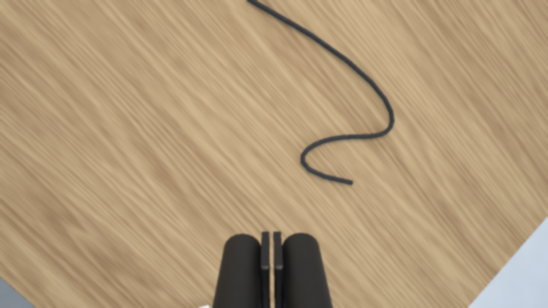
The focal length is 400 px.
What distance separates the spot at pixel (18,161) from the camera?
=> 30.7 cm.
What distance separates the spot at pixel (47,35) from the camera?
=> 30.8 cm.
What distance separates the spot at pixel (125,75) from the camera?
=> 32.2 cm.
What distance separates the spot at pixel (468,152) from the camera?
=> 39.6 cm.
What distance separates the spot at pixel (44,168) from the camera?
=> 31.1 cm.
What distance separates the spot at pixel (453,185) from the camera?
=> 39.3 cm.
